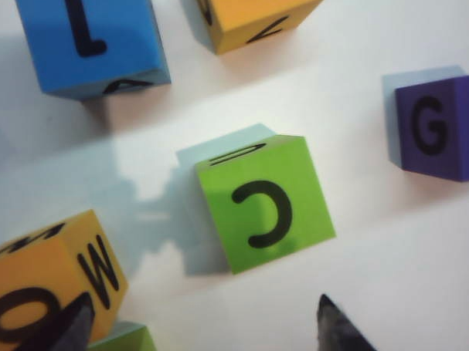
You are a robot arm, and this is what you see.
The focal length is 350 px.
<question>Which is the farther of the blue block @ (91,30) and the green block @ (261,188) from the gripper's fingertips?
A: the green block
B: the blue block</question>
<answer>B</answer>
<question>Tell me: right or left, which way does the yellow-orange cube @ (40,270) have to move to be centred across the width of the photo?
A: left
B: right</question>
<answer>B</answer>
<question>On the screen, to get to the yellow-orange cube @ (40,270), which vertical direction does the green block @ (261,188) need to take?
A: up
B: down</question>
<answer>B</answer>
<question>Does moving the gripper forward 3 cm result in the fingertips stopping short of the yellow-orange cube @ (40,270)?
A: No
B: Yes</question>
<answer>B</answer>
